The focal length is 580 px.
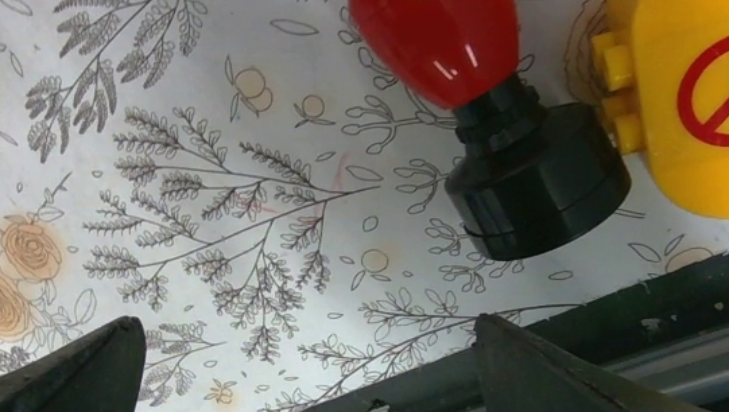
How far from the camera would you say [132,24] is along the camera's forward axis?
0.176m

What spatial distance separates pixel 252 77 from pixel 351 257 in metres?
0.066

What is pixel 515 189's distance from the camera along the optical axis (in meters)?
0.141

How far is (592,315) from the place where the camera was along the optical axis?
8.01 inches

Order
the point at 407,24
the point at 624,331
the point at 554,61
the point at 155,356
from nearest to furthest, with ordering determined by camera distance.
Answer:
1. the point at 407,24
2. the point at 554,61
3. the point at 624,331
4. the point at 155,356

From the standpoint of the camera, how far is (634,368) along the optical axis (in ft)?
0.682

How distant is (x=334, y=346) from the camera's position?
214 mm

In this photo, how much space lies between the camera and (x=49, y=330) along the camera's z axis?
0.237 metres

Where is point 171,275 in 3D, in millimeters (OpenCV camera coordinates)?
(-73, 26, 214)

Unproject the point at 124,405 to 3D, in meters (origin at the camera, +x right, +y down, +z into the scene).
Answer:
(-0.055, 0.046, 0.126)

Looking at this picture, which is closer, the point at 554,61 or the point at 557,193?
the point at 557,193

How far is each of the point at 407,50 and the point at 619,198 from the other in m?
0.059

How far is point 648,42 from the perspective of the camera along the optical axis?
12.7 centimetres

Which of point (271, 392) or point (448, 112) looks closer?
point (448, 112)

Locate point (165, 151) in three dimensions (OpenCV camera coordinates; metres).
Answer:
(-0.067, -0.018, 0.192)

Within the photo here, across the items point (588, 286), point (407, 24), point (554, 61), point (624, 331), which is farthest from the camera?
point (624, 331)

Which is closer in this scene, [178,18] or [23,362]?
[178,18]

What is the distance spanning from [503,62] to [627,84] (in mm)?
27

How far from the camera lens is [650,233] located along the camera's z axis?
0.176 m

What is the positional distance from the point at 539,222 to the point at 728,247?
7.0 cm

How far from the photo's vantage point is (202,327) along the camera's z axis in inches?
8.73

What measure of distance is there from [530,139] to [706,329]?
4.52 inches

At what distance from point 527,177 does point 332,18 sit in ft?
0.230
